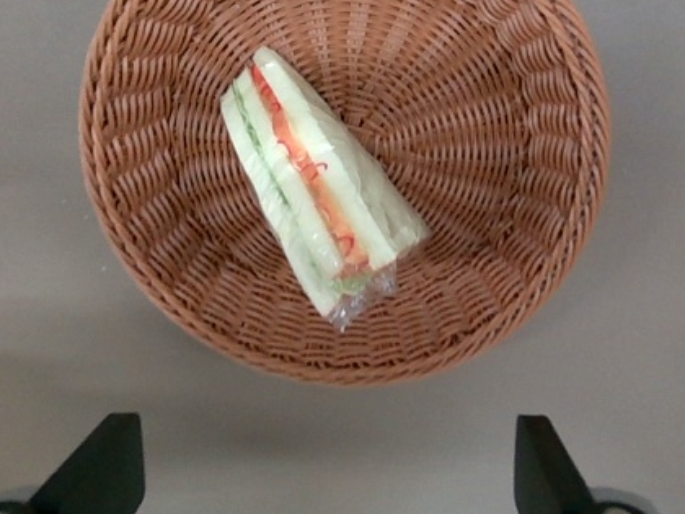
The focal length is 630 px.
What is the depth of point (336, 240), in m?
0.299
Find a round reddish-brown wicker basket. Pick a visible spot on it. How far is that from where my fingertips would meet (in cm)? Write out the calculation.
Where the fingertips would meet: pixel (334, 423), depth ≈ 16.3 cm
Round reddish-brown wicker basket: pixel (426, 20), depth ≈ 36.1 cm
Ahead = object depth - fingertip depth = 36.1 - 16.3 = 19.8 cm
Right of the fingertips ≈ 3.8 cm
Down from the fingertips ≈ -16.7 cm
Straight-line distance = sqrt(ahead^2 + right^2 + down^2) = sqrt(19.8^2 + 3.8^2 + (-16.7)^2) = 26.2 cm
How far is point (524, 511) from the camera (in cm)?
13.7
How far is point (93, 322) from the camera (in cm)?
45.2
